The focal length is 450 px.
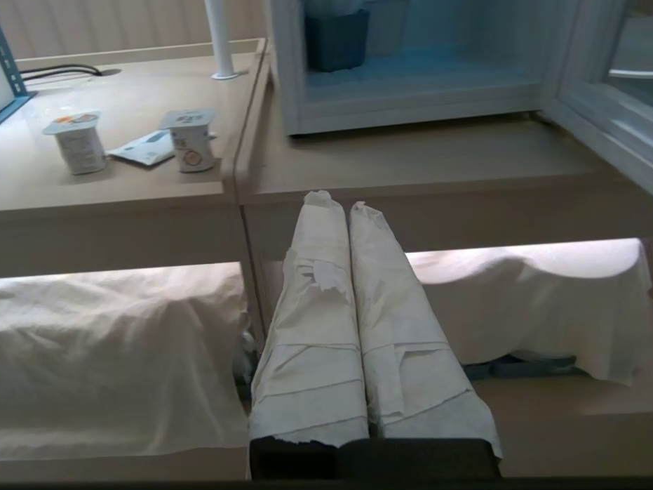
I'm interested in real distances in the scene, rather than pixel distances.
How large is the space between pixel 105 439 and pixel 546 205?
806 mm

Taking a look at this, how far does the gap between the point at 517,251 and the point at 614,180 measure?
0.868 ft

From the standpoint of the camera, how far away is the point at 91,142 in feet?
1.808

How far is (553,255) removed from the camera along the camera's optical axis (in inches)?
30.31

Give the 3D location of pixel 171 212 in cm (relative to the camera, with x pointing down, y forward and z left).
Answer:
(-3.7, 52.1, 18.0)

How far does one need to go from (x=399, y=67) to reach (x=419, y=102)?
0.111m

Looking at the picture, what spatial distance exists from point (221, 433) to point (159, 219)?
0.451 m

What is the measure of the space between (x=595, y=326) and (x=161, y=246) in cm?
69.9

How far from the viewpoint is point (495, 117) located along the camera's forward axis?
64.6cm

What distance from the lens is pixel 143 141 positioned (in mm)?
631

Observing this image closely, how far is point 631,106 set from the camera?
0.466 metres

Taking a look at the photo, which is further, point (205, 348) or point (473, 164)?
point (205, 348)

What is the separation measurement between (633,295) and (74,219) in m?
0.849

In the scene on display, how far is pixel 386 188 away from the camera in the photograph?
1.681ft

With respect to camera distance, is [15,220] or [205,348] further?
[205,348]

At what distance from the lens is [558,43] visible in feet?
1.838

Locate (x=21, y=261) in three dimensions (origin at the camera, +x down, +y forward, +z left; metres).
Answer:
(0.020, 0.544, 0.376)

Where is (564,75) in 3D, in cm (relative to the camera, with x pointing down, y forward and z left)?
(-20.2, 55.8, -28.2)

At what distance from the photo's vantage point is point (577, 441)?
2.803 ft

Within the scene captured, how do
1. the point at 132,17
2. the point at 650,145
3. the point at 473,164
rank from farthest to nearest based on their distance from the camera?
the point at 132,17, the point at 473,164, the point at 650,145

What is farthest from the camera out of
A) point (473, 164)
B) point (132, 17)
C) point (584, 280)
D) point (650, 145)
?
point (132, 17)

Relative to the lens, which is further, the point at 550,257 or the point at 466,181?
the point at 550,257

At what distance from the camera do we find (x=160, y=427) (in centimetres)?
79.6
